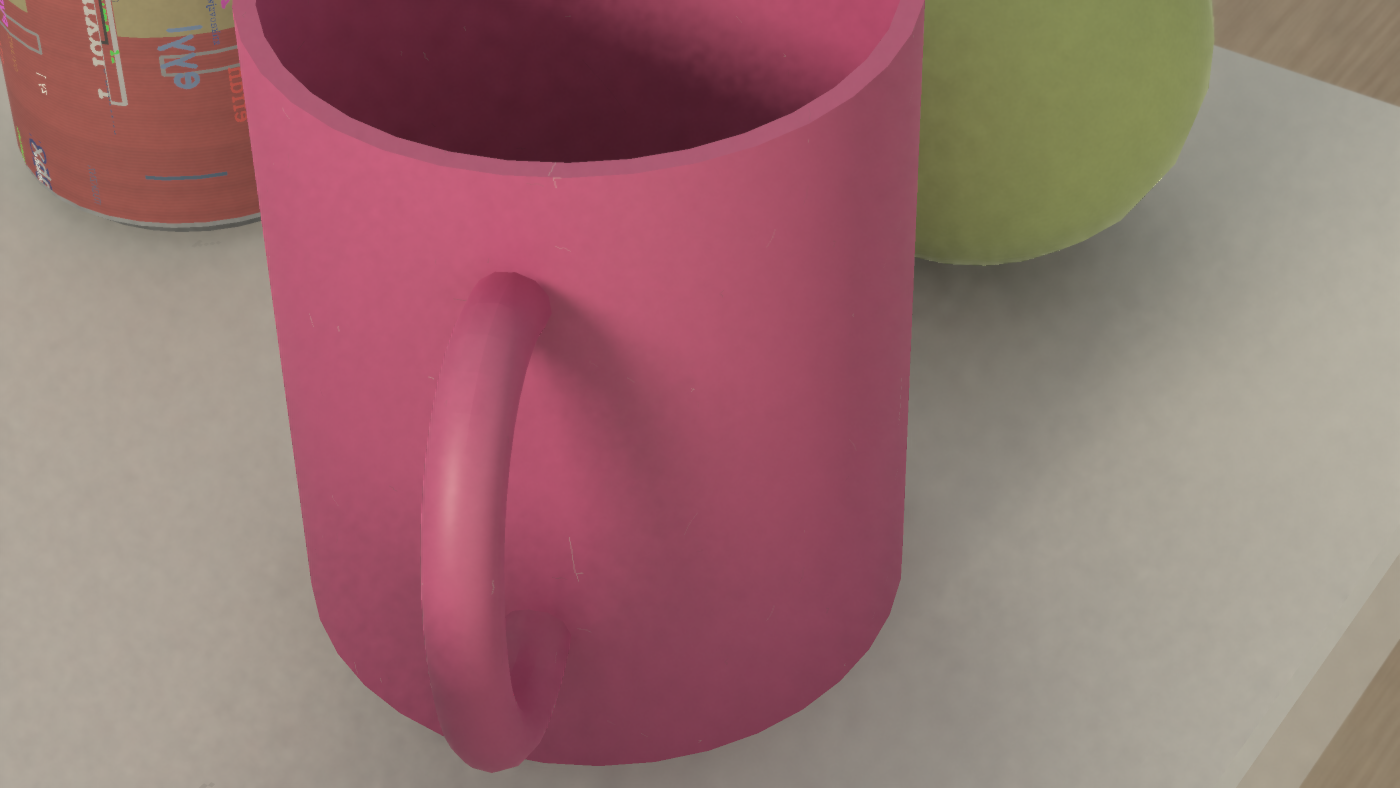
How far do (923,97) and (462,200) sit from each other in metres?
0.122

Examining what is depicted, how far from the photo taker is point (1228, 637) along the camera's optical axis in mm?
441

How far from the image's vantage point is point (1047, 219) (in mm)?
477

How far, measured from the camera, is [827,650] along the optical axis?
42.8 centimetres

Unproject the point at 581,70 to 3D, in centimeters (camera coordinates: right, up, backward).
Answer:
(-1.8, 4.8, -45.1)

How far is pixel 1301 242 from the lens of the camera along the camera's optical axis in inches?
20.14

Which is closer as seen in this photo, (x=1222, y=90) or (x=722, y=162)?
(x=722, y=162)

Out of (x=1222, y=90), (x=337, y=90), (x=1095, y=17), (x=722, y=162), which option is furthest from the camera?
(x=1222, y=90)

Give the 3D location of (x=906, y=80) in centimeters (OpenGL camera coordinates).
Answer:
(2.6, 4.0, -38.2)

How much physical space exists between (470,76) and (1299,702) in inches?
5.98

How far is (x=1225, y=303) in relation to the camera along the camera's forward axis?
499mm

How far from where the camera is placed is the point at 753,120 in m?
0.449

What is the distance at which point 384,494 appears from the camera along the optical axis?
402 millimetres

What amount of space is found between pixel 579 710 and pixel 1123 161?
0.129 m

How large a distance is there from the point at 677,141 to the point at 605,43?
2.0cm

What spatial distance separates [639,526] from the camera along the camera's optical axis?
15.51 inches

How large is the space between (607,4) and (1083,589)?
0.112m

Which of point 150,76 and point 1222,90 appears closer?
point 150,76

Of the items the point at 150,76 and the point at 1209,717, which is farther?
the point at 150,76

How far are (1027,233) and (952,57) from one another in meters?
0.035

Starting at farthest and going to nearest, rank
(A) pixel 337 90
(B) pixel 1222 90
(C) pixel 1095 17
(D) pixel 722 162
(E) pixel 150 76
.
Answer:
(B) pixel 1222 90, (E) pixel 150 76, (C) pixel 1095 17, (A) pixel 337 90, (D) pixel 722 162

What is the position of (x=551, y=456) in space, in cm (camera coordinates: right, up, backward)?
(-1.9, -0.8, -38.6)

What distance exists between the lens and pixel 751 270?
14.67 inches
